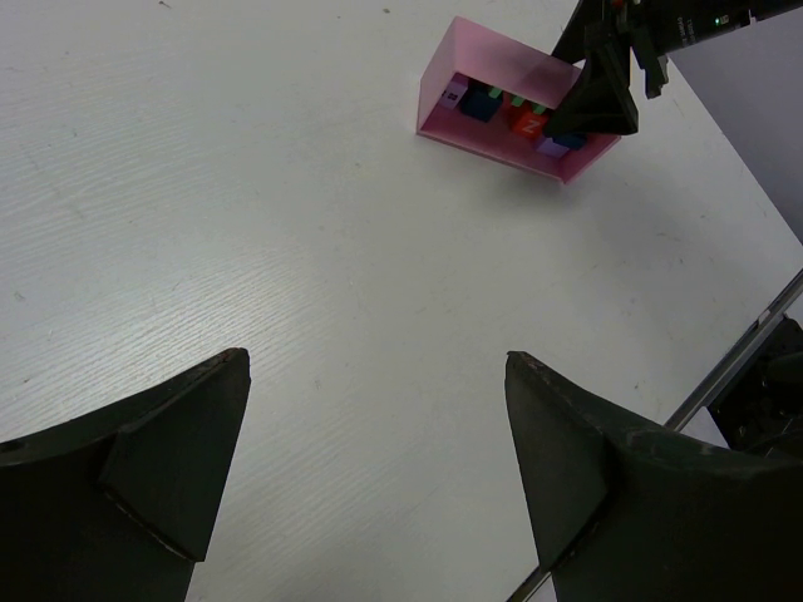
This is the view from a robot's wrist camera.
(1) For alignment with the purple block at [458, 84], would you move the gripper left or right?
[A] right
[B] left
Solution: [A] right
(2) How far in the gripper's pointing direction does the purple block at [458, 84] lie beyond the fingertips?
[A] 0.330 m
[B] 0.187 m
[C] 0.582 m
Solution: [A] 0.330 m
